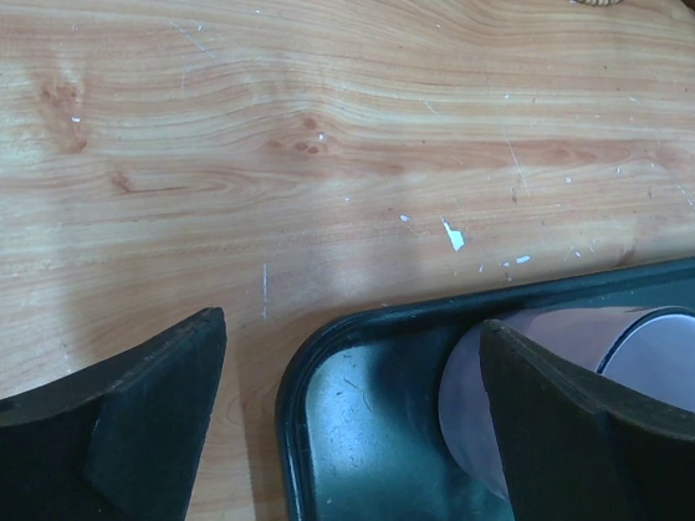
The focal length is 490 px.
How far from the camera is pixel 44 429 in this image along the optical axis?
0.064 meters

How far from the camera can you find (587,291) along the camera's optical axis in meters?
0.237

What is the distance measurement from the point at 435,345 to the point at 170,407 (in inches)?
5.45

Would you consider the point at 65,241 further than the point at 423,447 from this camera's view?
No

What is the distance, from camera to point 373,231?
214mm

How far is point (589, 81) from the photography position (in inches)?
10.58

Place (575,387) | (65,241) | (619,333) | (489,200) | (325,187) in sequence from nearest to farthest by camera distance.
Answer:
(575,387) → (619,333) → (65,241) → (325,187) → (489,200)

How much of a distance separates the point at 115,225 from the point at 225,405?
0.258 ft

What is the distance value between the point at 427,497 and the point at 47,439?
0.187 metres

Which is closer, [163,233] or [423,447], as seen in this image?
[163,233]

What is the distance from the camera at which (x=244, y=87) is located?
19.6 centimetres

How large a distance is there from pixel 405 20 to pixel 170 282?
15.9 centimetres

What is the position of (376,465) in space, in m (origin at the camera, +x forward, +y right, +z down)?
(0.206, 0.012, 0.088)

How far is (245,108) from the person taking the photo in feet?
0.642

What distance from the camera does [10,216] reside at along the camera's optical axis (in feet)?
0.537

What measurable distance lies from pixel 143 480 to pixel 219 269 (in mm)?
103

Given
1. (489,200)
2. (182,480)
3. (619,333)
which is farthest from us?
(489,200)

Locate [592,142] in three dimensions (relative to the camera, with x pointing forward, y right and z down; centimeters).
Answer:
(26.7, 13.6, -6.6)

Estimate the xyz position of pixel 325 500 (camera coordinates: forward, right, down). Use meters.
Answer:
(0.197, -0.009, 0.098)

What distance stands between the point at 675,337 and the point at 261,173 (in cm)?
16.8

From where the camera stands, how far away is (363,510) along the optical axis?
0.666ft

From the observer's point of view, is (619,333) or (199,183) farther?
(199,183)

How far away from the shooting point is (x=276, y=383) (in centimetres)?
19.4
